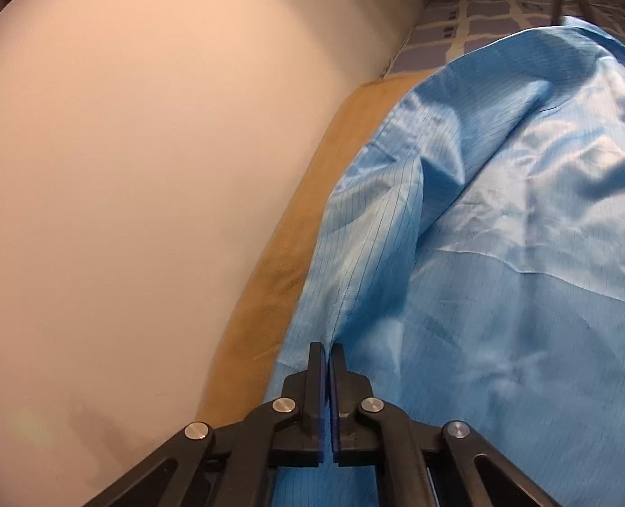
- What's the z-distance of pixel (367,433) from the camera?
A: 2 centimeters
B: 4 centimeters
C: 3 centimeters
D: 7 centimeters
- D: 7 centimeters
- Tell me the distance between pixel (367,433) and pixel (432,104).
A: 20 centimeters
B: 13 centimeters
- A: 20 centimeters
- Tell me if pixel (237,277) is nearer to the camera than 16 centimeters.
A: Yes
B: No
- B: No
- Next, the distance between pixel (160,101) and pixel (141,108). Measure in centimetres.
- 2 centimeters
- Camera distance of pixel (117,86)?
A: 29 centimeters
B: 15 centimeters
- B: 15 centimeters
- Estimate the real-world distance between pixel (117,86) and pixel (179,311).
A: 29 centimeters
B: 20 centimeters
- B: 20 centimeters
